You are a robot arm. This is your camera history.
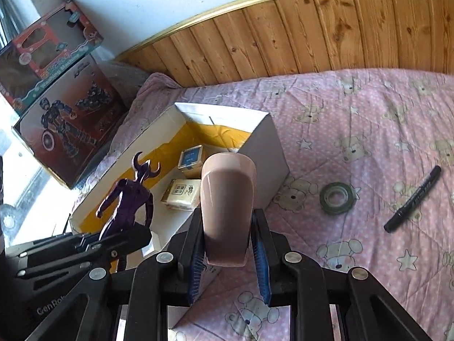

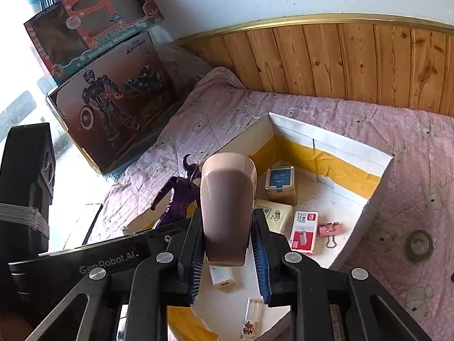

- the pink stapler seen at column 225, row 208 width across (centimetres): 2
